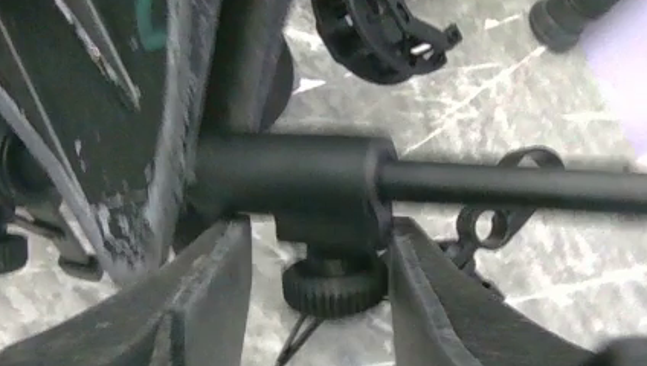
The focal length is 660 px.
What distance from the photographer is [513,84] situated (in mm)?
587

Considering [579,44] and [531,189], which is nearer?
[531,189]

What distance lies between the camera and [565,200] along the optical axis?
0.371 ft

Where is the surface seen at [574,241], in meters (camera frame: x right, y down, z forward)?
(0.217, 0.050, 0.570)

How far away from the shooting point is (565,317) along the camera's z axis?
21.56 inches

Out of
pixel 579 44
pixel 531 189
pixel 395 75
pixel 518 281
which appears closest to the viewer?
pixel 531 189

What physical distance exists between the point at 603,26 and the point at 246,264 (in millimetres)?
567

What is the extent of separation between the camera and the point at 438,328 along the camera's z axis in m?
0.083

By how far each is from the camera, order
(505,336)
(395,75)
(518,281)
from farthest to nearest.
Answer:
(518,281), (395,75), (505,336)

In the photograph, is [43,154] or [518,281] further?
[518,281]

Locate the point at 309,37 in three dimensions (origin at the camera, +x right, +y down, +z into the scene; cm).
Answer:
(-1.1, -11.6, 52.2)

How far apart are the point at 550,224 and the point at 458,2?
21.3cm

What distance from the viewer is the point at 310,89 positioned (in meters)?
0.511

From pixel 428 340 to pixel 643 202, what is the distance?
50 mm

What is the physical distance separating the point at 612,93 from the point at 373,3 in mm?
384

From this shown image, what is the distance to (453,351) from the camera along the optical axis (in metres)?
0.073

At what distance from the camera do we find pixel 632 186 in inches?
4.25

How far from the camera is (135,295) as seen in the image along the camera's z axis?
0.097 m

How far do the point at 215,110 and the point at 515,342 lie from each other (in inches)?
3.43

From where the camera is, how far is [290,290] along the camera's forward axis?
13.7 centimetres

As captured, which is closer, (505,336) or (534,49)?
(505,336)

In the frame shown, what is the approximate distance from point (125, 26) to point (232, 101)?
2.7cm

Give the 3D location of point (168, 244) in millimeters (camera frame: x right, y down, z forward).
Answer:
(-31, 12, 135)
